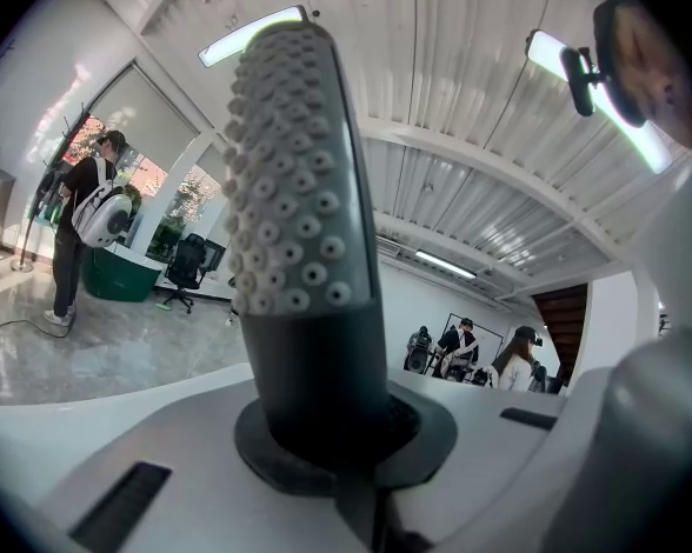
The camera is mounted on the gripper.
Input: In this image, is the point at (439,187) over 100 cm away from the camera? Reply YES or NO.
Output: YES
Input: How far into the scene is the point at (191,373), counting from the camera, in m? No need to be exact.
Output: Looks like 1.18 m.
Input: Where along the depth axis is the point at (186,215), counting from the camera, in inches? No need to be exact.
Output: Estimated at 90 in.
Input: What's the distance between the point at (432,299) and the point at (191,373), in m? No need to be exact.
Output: About 4.29 m.
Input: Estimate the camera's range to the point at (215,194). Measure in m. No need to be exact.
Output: That's 2.61 m.
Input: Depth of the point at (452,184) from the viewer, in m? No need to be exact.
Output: Somewhere near 1.72 m.
